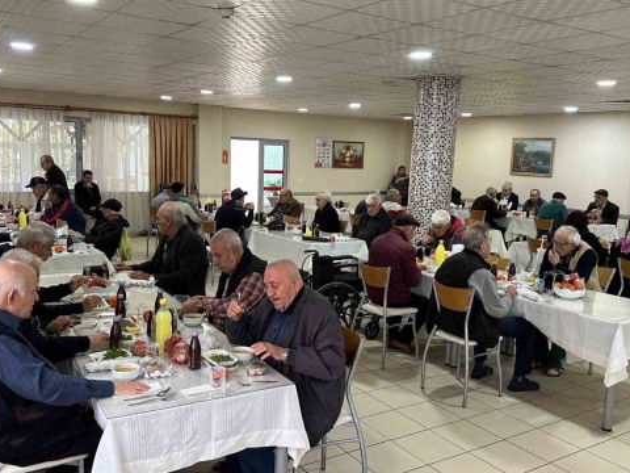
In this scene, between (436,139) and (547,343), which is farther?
(436,139)

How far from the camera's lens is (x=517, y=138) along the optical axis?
13107 millimetres

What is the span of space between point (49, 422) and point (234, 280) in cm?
145

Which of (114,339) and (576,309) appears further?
(576,309)

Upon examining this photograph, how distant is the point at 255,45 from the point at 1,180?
6.73m

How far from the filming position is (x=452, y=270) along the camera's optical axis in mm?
4290

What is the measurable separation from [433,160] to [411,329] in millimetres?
2626

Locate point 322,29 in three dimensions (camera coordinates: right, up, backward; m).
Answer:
(0.06, 1.69, -4.80)

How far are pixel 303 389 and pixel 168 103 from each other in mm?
9956

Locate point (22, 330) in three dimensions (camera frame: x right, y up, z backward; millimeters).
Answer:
(-1294, -416, -2545)

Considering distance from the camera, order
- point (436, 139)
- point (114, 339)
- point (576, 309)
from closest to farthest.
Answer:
point (114, 339)
point (576, 309)
point (436, 139)

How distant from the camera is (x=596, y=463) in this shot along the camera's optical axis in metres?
3.52

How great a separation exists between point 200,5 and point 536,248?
5033 mm

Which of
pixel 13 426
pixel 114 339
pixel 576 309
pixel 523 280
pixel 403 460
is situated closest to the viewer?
pixel 13 426

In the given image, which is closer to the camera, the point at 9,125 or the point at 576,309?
the point at 576,309

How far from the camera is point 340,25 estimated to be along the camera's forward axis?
183 inches

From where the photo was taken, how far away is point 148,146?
453 inches

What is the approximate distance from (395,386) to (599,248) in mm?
2783

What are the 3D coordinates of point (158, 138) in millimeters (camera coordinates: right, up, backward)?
(-3128, 1948, -11554)

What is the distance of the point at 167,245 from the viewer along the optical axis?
4.52 meters

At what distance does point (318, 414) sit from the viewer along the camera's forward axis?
2692 millimetres

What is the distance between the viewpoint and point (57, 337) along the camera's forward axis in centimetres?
275

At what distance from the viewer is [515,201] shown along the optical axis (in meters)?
11.8
